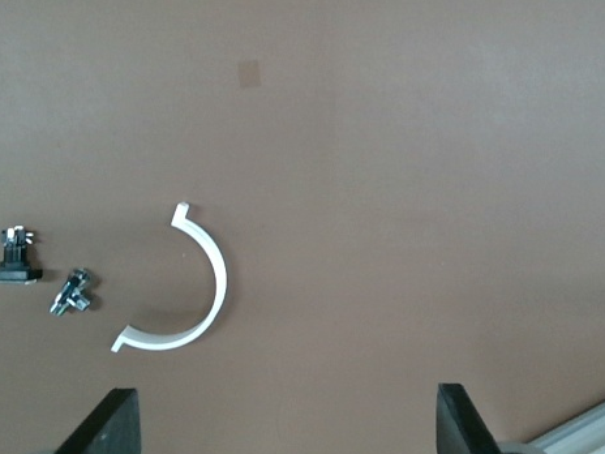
The surface at <48, 105> is how far from the camera?
Answer: 58.5 cm
Measure the surface at <237, 123> to the surface at <48, 105>, straight line.
Answer: 21.9 cm
Between the surface at <408, 428> and the surface at <544, 71>, what's the distance?
Answer: 46.1 cm
If I drew a straight line from the surface at <569, 148> to the surface at <503, 328>, how long would it be?
Answer: 22.8 cm
What's the camera depth reading for the surface at <569, 148>?
Answer: 57.0 cm
The surface at <544, 71> closer than 100 cm to the lens? Write 1 for yes and 0 for no.
Answer: 1
Estimate the camera's range to the surface at <449, 159>.
Answer: 57.8 cm
What depth would a depth sensor at the camera report for the surface at <408, 428>?
Answer: 63.9 cm
